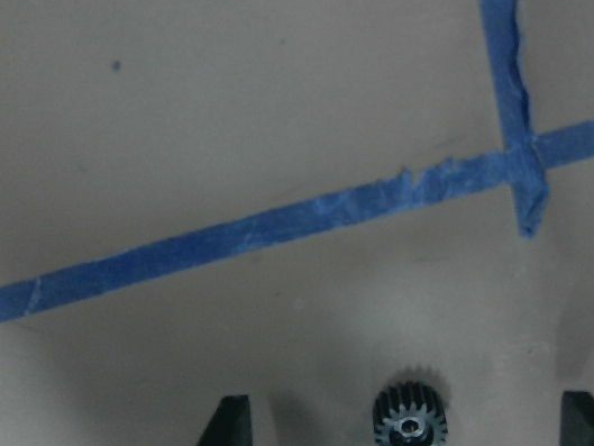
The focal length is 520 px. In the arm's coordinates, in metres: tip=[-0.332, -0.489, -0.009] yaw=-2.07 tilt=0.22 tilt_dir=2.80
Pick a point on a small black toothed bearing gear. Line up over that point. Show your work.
Small black toothed bearing gear: at (410, 421)
Where the gripper would land: (402, 405)
Error right in the image ≈ 0.002 m
Error up in the image ≈ -0.002 m
Image right, in the arm's axes = (cos(yaw), sin(yaw)) = (cos(-2.07), sin(-2.07)) = (-0.479, -0.878)
Image up, in the arm's axes = (-sin(yaw), cos(yaw)) = (0.878, -0.479)
Move = error right × image right + error up × image up = 0.002 × (-0.479, -0.878) + (-0.002) × (0.878, -0.479) = (-0.003, -0.001) m
Target = tip + move = (-0.332, -0.489) + (-0.003, -0.001) = (-0.335, -0.490) m
Length of the move = √((-0.003)² + (-0.001)²) = 0.003 m
Lined up to begin with (within 0.02 m)? 0.003 < 0.02, so yes
